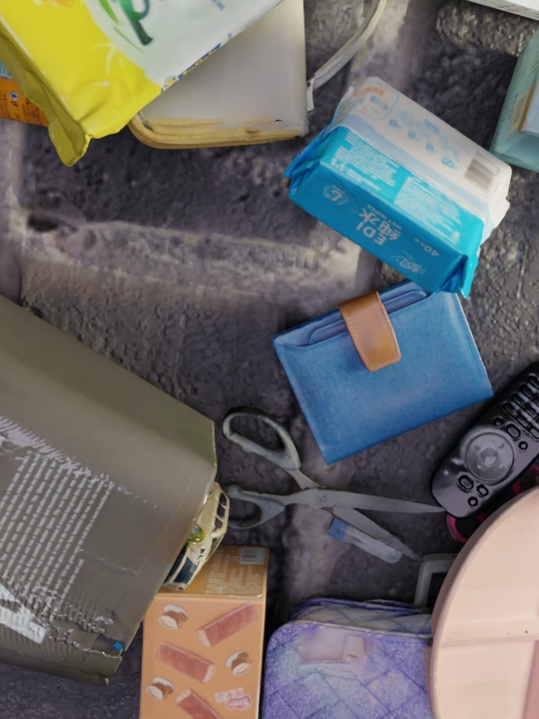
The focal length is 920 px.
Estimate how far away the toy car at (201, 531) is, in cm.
60.3
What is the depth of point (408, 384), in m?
0.620
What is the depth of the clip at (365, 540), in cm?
66.8
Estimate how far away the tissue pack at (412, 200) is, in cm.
59.5
